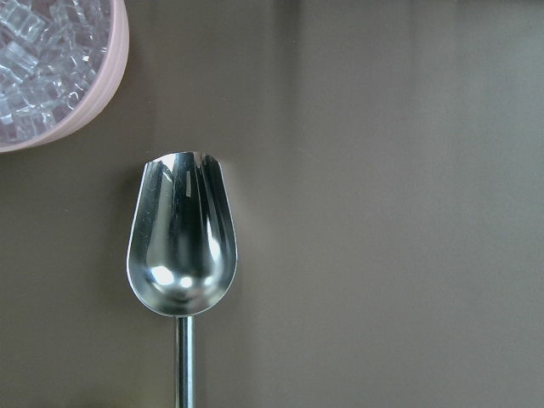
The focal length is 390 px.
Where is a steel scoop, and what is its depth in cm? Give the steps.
Location: (182, 246)
Endpoints: (127, 270), (229, 286)
Apparent size = sqrt((229 - 127)**2 + (286 - 270)**2) = 103 px
Real size ~ 9.2 cm
Depth = focal length * real size / apparent size = 390 * 9.2 / 103 = 34.8 cm
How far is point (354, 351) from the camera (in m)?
0.383
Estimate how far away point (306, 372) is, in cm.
38.6
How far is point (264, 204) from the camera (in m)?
0.380
